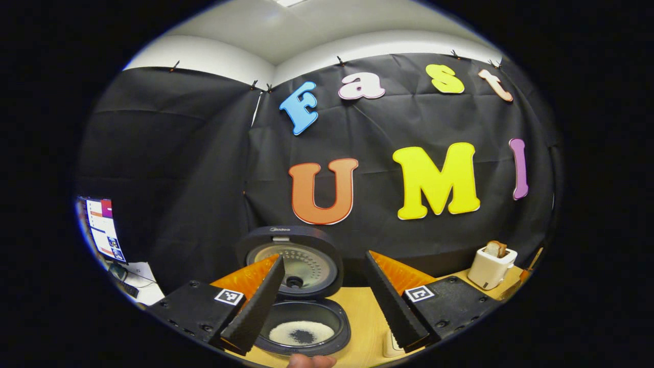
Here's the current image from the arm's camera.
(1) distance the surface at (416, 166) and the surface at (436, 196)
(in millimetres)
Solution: Around 140 millimetres.
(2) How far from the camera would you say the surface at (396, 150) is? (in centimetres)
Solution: Looks like 55.1 centimetres.
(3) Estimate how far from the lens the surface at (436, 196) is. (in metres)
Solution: The depth is 0.474 metres.
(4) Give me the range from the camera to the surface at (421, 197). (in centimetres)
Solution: I'd estimate 50.4 centimetres.
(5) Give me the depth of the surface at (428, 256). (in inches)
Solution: Roughly 18.5 inches.
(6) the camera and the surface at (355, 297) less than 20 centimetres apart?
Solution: No
